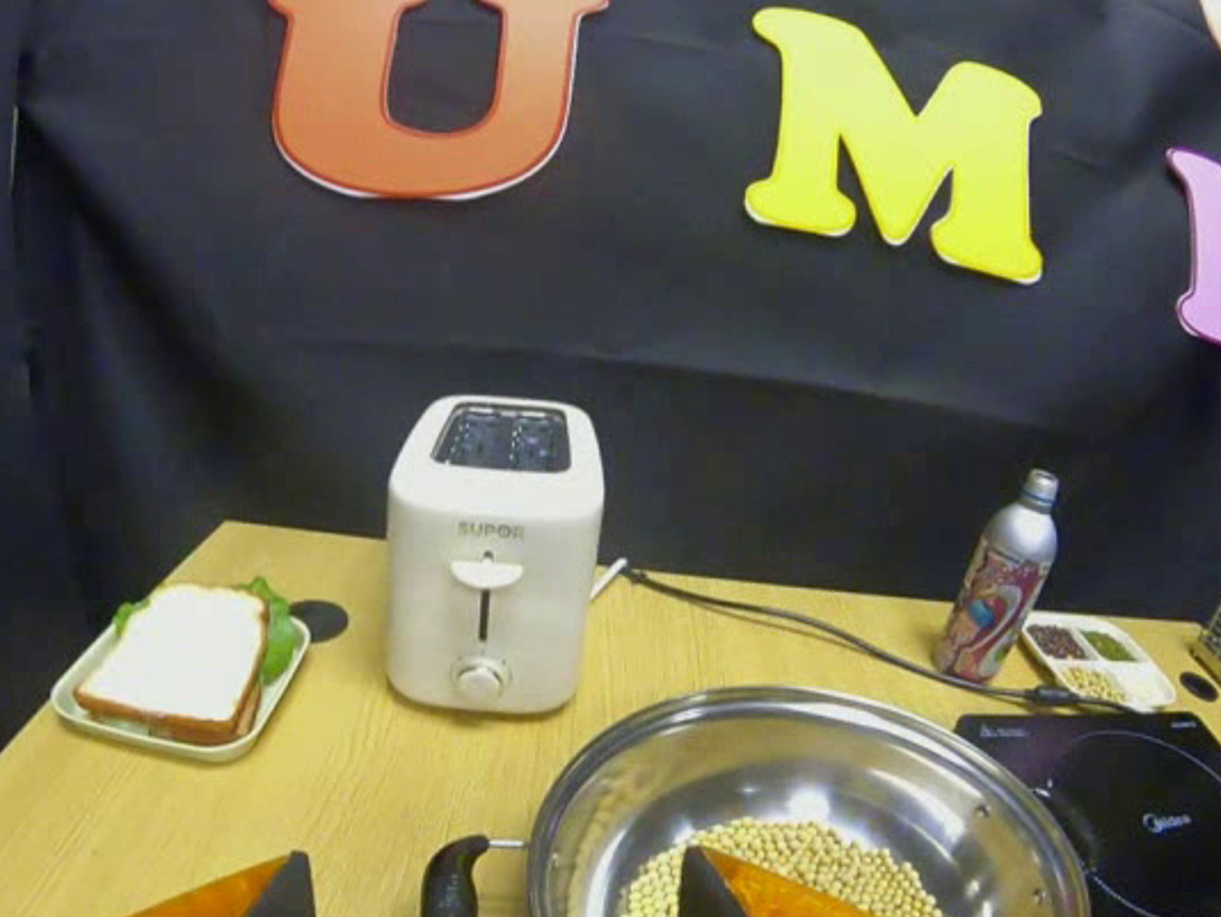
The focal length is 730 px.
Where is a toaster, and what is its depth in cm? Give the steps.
Pixel: (492, 552)
Opposite edges: (390, 547), (597, 562)
Apparent span = √((597 - 390)² + (562 - 547)²) = 208 px
Real span ≈ 11.1 cm
Depth = focal length × real span / apparent span = 730 × 11.1 / 208 = 39.0 cm
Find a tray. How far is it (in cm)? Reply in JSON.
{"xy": [280, 687], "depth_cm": 41.8}
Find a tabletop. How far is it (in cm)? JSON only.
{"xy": [67, 842], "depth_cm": 29.1}
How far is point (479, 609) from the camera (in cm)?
39.0
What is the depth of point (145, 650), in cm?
38.5
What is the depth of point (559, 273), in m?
0.60
